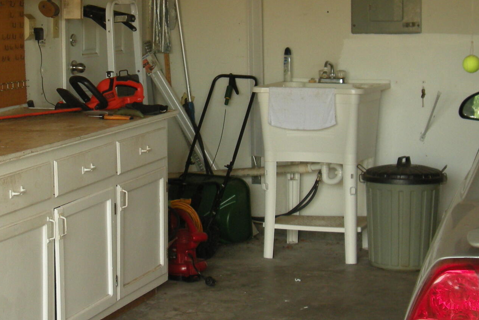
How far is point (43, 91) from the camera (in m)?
5.83
